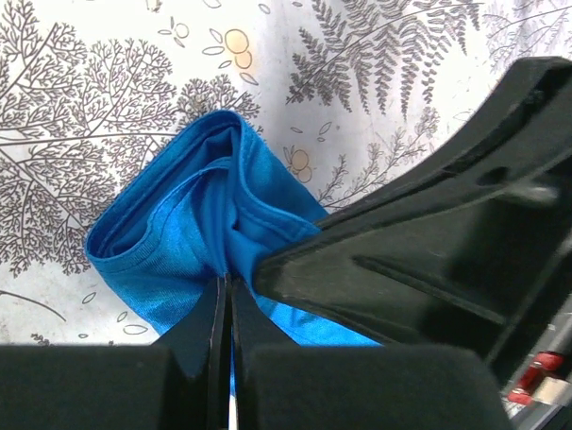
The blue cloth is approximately 81 millimetres in width.
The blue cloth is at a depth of 157 millimetres.
